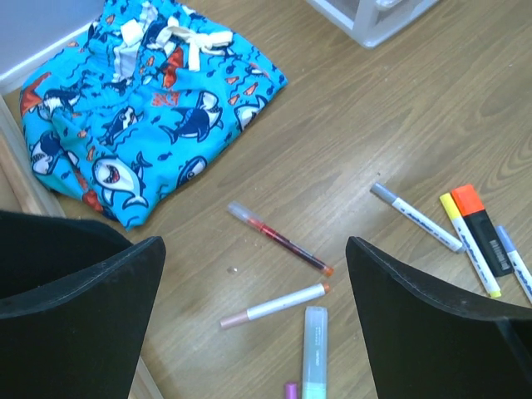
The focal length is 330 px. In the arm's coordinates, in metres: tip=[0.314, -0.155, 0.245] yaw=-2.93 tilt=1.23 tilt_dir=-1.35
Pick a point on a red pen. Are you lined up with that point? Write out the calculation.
Red pen: pixel (278, 238)
Where the gripper would land if lowered straight down: (270, 292)
Error right in the image ≈ 0.010 m
Error up in the image ≈ 0.058 m
Image right, in the arm's axes = (cos(yaw), sin(yaw)) = (cos(-2.93), sin(-2.93)) = (-0.978, -0.210)
Image up, in the arm's axes = (-sin(yaw), cos(yaw)) = (0.210, -0.978)
Move = error right * image right + error up * image up = 0.010 * (-0.978, -0.210) + 0.058 * (0.210, -0.978) = (0.002, -0.059) m
New position = tip + move = (0.314, -0.155) + (0.002, -0.059) = (0.316, -0.214) m
Length of the move = sqrt(0.002^2 + (-0.059)^2) = 0.059 m
Lined up (within 0.02 m)? 0.059 >= 0.02, so no
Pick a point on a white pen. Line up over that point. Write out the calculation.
White pen: pixel (273, 305)
Where the gripper would land if lowered straight down: (270, 292)
Error right in the image ≈ 0.003 m
Error up in the image ≈ -0.015 m
Image right, in the arm's axes = (cos(yaw), sin(yaw)) = (cos(-2.93), sin(-2.93)) = (-0.978, -0.210)
Image up, in the arm's axes = (-sin(yaw), cos(yaw)) = (0.210, -0.978)
Move = error right * image right + error up * image up = 0.003 * (-0.978, -0.210) + (-0.015) * (0.210, -0.978) = (-0.006, 0.014) m
New position = tip + move = (0.314, -0.155) + (-0.006, 0.014) = (0.308, -0.141) m
Length of the move = sqrt((-0.006)^2 + 0.014^2) = 0.015 m
Lined up before the move (within 0.02 m)? 0.015 < 0.02, so yes
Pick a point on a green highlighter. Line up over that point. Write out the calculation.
Green highlighter: pixel (314, 353)
Where the gripper would land if lowered straight down: (270, 292)
Error right in the image ≈ 0.044 m
Error up in the image ≈ -0.063 m
Image right, in the arm's axes = (cos(yaw), sin(yaw)) = (cos(-2.93), sin(-2.93)) = (-0.978, -0.210)
Image up, in the arm's axes = (-sin(yaw), cos(yaw)) = (0.210, -0.978)
Move = error right * image right + error up * image up = 0.044 * (-0.978, -0.210) + (-0.063) * (0.210, -0.978) = (-0.056, 0.052) m
New position = tip + move = (0.314, -0.155) + (-0.056, 0.052) = (0.258, -0.103) m
Length of the move = sqrt((-0.056)^2 + 0.052^2) = 0.076 m
Lined up before the move (within 0.02 m)? 0.076 >= 0.02, so no
